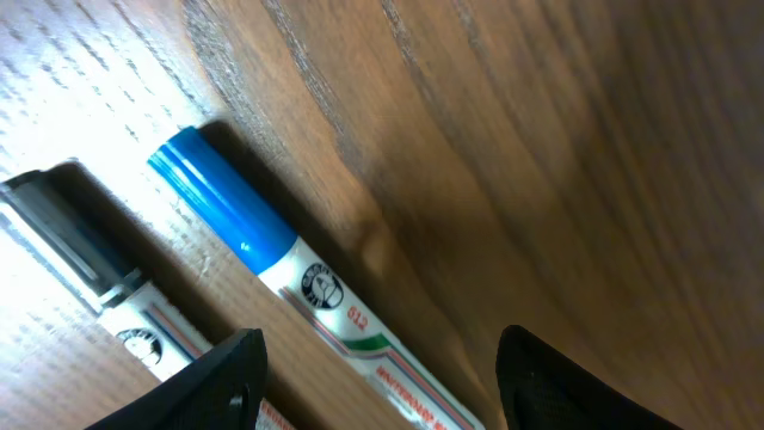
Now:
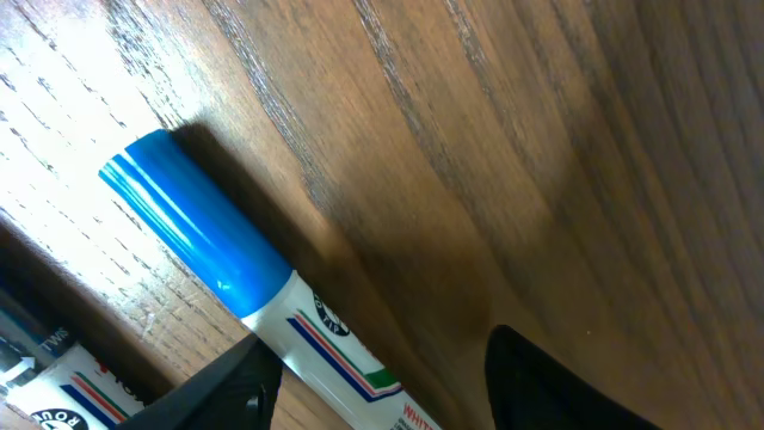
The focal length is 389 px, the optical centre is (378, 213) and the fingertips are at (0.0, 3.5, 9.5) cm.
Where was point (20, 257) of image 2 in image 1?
[106, 208]
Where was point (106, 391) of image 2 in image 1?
[173, 320]
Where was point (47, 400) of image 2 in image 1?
[130, 322]
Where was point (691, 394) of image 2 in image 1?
[663, 330]
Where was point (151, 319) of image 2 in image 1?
[207, 262]
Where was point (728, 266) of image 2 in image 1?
[690, 218]
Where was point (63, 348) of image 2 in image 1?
[140, 282]
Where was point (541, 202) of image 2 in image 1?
[531, 162]
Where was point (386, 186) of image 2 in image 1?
[403, 148]
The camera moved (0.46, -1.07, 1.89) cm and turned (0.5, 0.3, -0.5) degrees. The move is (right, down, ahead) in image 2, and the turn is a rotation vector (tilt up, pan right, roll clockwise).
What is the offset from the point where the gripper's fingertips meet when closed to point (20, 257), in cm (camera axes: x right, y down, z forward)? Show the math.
Match in image 1: (106, 208)
Lens distortion: small
Without the rotation = (106, 208) rotated by (-0.5, -0.3, 0.5) degrees = (103, 209)
Shift in x = 103 - 20 = 83 px
Pixels from centre = 103 - 378 = -275 px
Depth = (focal length * move right - pixels from centre * move ahead) / shift = (389 * 0.46 - (-275) * 1.89) / 83 = (178.94 - (-519.75)) / 83 = 698.69 / 83 = 8.4 cm
Right of the camera = (x - centre x) * depth / focal length = (20 - 378) * 8.4 / 389 = -7.7 cm
Down from the camera = (y - centre y) * depth / focal length = (257 - 213) * 8.4 / 389 = 1.0 cm
From the fingertips = (right, down, depth) - fingertips = (-7.7, 1.0, 8.4) - (0.0, 3.5, 9.5) = (-7.7, -2.5, -1.1) cm
Between the fingers? no
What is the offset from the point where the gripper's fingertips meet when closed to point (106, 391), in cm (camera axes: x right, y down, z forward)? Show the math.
Match in image 1: (173, 320)
Lens distortion: small
Without the rotation = (173, 320) rotated by (-0.5, -0.3, 0.5) degrees = (169, 322)
Shift in y = 322 - 391 = -69 px
Pixels from centre = 322 - 213 = 109 px
Depth = (focal length * move down - pixels from centre * move ahead) / shift = (389 * (-1.07) - 109 * 1.89) / (-69) = (-416.23 - 206.01) / (-69) = -622.24 / (-69) = 9.0 cm
Right of the camera = (x - centre x) * depth / focal length = (106 - 378) * 9.0 / 389 = -6.3 cm
Down from the camera = (y - centre y) * depth / focal length = (391 - 213) * 9.0 / 389 = 4.1 cm
From the fingertips = (right, down, depth) - fingertips = (-6.3, 4.1, 9.0) - (0.0, 3.5, 9.5) = (-6.3, 0.6, -0.5) cm
Between the fingers? no
